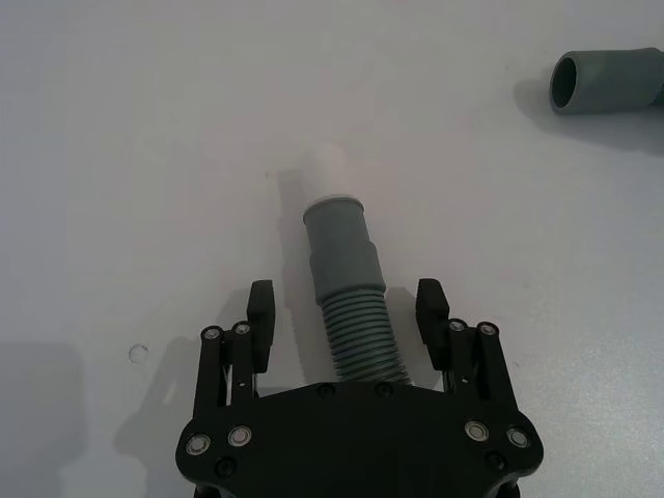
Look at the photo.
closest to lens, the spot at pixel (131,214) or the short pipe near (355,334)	The short pipe near (355,334)
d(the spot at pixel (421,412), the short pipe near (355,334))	1.6 inches
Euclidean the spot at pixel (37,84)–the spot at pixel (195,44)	3.3 inches
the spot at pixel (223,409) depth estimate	4.3 inches
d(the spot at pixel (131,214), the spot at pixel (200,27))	4.5 inches
